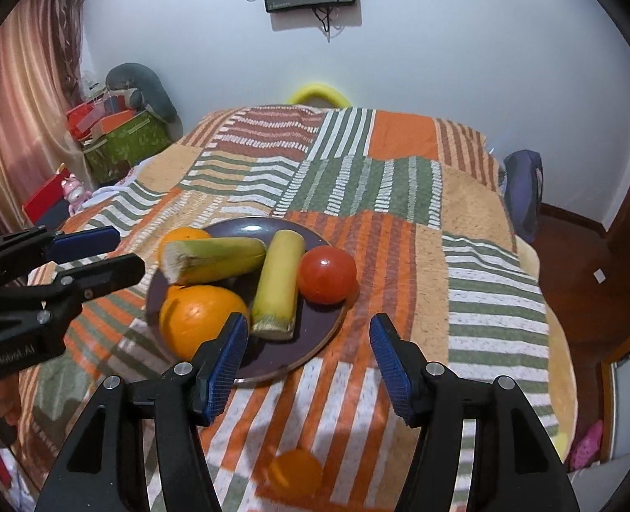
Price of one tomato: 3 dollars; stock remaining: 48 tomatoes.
Measure how far the striped bed cover at 481,271 and the red tomato at 328,274 are from each other. Measure in centimetres.
16.3 cm

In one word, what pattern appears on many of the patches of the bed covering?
Striped

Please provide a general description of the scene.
The photo shows a bedroom in which a bed is covered with a patchwork spread. A round plate holding several food items rests on the bed, and black gripper jaws with blue pads extend into view from the lower edge. A curtain and a pile of assorted belongings can be seen on the left, against a pale wall.

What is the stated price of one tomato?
The stated price of one tomato is 3 dollars.

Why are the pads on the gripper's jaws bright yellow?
The pads on the gripper's jaws are blue, not yellow.

Compare the depth of the dark purple plate at 315,334 and the point at 124,143. Which is farther?
the point at 124,143

